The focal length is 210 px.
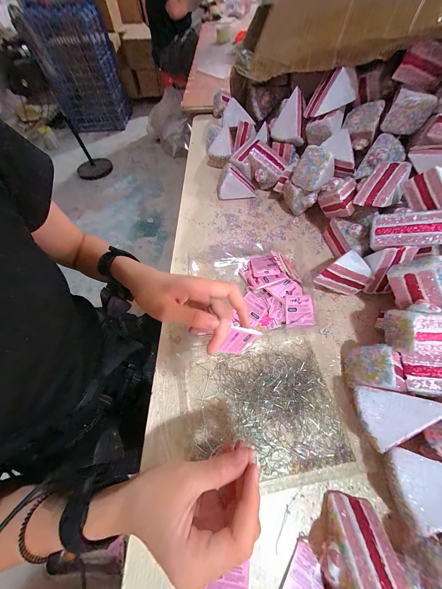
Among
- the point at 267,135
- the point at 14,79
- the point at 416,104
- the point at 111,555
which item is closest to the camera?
the point at 416,104

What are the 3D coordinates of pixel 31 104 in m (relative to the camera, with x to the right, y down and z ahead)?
(-1.370, -1.374, 1.528)

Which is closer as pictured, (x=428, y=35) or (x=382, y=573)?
(x=382, y=573)

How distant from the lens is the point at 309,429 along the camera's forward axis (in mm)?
276

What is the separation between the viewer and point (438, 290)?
0.262 meters

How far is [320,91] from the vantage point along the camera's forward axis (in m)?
0.424

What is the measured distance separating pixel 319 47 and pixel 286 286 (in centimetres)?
60.5

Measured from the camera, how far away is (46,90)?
59.81 inches

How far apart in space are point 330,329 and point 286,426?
16.1 centimetres

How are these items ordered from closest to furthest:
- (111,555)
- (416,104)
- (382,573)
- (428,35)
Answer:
(382,573) < (428,35) < (416,104) < (111,555)

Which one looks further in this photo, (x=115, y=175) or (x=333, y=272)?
(x=115, y=175)

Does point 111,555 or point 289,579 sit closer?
point 289,579

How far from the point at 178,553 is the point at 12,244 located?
33.33 inches

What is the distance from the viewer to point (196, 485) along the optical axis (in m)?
0.168

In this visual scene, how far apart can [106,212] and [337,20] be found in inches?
63.43

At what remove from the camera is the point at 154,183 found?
1854 mm

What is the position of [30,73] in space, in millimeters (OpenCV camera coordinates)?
(-1301, -1512, 1443)

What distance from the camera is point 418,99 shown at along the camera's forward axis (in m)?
0.344

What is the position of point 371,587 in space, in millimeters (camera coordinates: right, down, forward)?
(126, 246, 177)

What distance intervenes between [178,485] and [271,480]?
143 millimetres

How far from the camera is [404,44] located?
312 millimetres

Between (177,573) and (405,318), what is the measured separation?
0.317 m

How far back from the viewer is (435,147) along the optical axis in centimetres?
33.5
